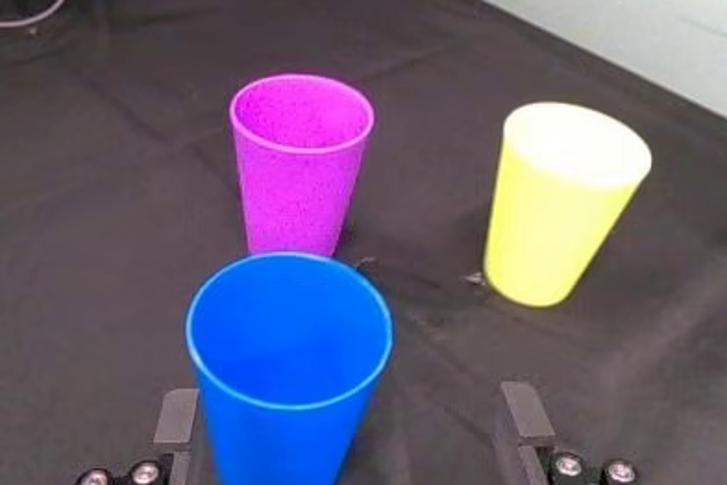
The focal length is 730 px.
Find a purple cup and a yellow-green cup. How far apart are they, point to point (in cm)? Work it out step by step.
Purple cup: pixel (302, 124), depth ≈ 36.0 cm
Yellow-green cup: pixel (544, 248), depth ≈ 32.3 cm
Difference in the image plane ≈ 12.2 cm
Depth difference = 36.0 - 32.3 = 3.7 cm
Total distance = √(difference in the image plane² + depth difference²) = √(12.2² + 3.7²) = 12.7 cm
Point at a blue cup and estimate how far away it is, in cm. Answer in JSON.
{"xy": [289, 334], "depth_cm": 27.0}
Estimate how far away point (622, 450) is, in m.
0.292
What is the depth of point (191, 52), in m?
0.532
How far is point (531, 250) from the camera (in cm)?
32.7
